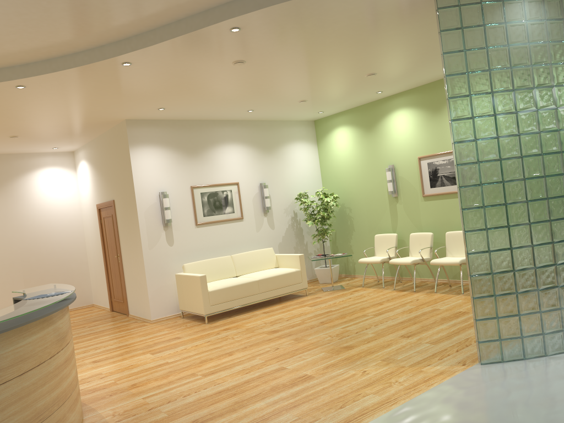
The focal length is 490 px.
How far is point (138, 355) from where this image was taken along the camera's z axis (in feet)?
20.1

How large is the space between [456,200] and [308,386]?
4737 millimetres

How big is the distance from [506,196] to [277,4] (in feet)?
8.57

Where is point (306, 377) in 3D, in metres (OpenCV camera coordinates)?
(0.23, 1.57, 4.63)

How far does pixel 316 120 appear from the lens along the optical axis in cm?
1037

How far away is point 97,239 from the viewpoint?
9.80 meters

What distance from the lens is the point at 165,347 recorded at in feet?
20.9

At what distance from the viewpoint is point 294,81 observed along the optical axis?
686 centimetres

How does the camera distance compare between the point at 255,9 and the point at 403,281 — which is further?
the point at 403,281

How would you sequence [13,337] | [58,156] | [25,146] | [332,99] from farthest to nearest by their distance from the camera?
[58,156] → [25,146] → [332,99] → [13,337]

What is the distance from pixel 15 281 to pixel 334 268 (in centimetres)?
629

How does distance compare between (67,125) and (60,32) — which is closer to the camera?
(60,32)

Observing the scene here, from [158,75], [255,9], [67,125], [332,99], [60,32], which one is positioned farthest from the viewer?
[332,99]

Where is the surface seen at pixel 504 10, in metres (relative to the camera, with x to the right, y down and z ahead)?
(1.97, -1.78, 4.33)

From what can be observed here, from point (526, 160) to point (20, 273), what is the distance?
30.5 ft

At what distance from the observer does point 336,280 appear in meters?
9.77

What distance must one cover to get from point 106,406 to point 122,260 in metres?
4.52

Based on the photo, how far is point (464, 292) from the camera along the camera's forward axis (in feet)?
24.1

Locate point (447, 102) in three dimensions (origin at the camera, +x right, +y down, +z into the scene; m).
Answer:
(1.48, -0.98, 4.38)

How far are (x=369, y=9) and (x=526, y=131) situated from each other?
1.81 meters

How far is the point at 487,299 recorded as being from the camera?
4.35 meters

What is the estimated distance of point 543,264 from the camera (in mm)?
4369

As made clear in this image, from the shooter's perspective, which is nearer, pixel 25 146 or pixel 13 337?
pixel 13 337
